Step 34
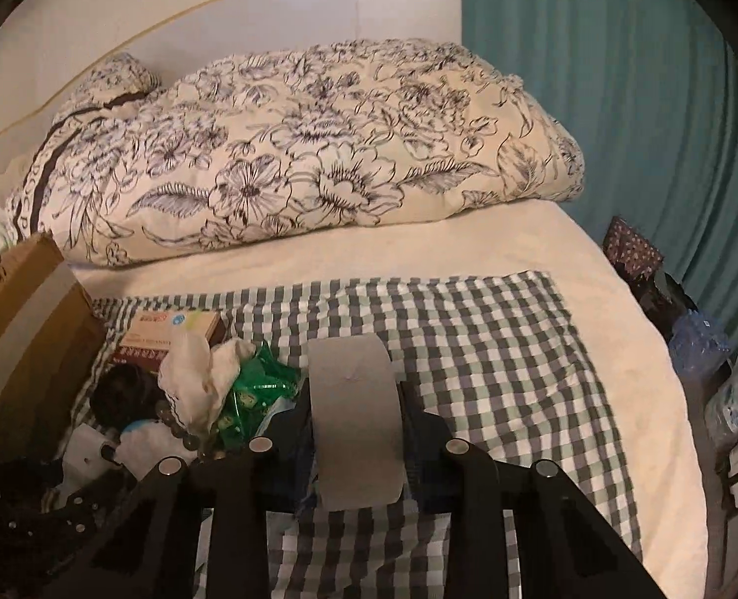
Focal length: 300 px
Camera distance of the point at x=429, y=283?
Approximately 11.2 inches.
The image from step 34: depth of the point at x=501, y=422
Close to 7.1 inches.
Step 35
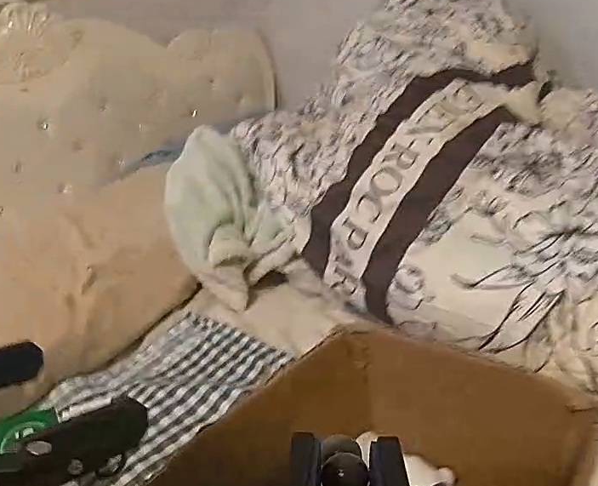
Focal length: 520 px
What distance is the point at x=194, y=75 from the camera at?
60.3 inches, roughly.
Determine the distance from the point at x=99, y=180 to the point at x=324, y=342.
That's roughly 44.6 inches.
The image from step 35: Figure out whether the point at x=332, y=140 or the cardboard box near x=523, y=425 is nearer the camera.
The cardboard box near x=523, y=425 is closer to the camera.
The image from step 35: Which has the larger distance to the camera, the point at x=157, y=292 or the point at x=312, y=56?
The more distant is the point at x=312, y=56.
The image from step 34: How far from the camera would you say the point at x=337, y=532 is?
Around 5.6 inches.
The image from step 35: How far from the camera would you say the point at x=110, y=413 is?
I'd say 6.3 inches.
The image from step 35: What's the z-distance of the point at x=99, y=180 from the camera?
Its depth is about 53.4 inches.
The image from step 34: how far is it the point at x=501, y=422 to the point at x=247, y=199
My estimate is 13.4 inches.
